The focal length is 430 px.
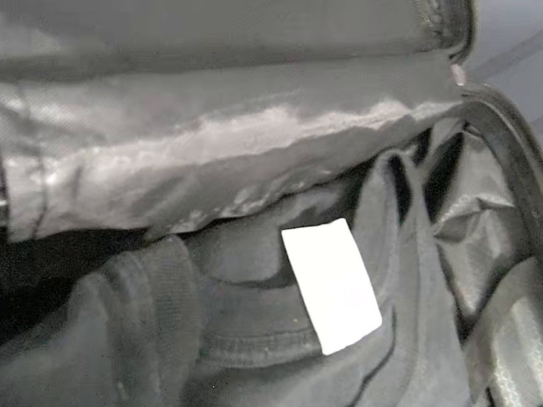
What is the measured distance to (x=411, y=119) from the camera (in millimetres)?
210

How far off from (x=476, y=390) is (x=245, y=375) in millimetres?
199

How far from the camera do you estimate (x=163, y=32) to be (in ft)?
0.488

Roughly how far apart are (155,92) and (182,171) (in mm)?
21

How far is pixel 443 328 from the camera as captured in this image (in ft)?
0.792

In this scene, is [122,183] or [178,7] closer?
[122,183]

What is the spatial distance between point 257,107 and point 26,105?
67 millimetres

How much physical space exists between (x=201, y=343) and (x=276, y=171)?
0.062 meters

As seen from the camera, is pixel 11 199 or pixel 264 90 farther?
pixel 264 90

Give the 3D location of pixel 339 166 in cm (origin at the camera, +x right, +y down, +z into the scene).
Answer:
(2.9, -1.5, 19.5)

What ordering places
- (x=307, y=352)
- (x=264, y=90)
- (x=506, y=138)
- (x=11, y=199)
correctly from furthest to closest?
1. (x=506, y=138)
2. (x=307, y=352)
3. (x=264, y=90)
4. (x=11, y=199)

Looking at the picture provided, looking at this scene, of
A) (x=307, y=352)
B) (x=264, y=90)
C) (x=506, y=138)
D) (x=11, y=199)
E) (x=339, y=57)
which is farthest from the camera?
(x=506, y=138)

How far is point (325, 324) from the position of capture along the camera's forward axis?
170 millimetres

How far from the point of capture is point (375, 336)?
0.190 meters

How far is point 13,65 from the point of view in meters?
0.110

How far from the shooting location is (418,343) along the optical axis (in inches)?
8.62

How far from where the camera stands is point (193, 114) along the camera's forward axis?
0.394 feet

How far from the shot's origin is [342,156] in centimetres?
18.8

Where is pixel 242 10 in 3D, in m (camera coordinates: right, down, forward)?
(-0.013, -0.073, 0.180)

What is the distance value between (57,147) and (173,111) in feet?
0.109

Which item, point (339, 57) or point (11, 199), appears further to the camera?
point (339, 57)

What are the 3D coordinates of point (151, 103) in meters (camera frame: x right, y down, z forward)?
(-0.032, -0.024, 0.112)

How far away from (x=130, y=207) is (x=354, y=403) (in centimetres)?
12.1
